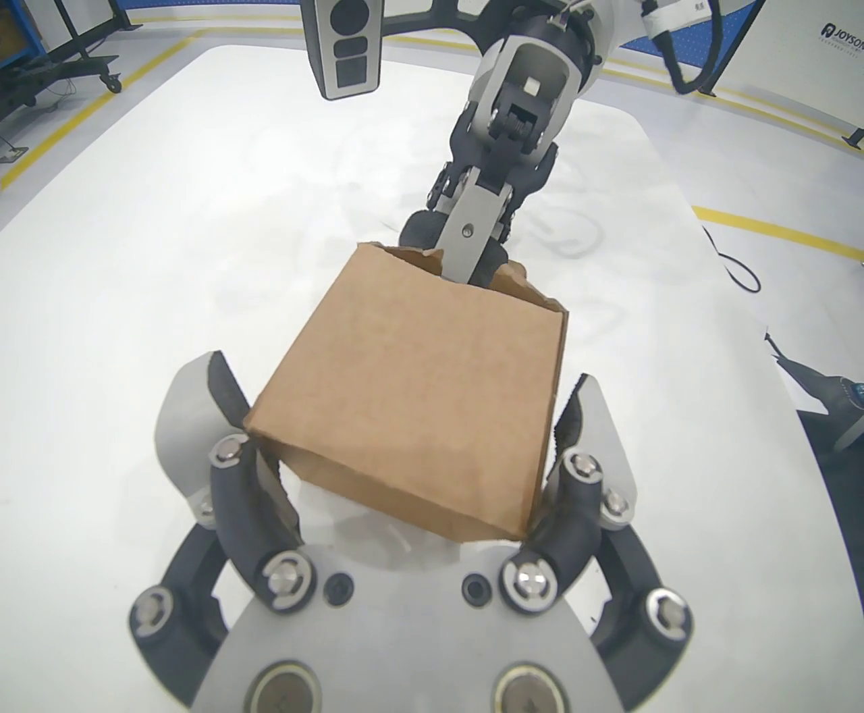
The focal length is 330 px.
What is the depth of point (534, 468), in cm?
8.6
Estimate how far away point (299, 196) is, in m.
0.26
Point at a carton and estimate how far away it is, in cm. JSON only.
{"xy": [419, 405], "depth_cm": 8.9}
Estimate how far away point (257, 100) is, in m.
0.33
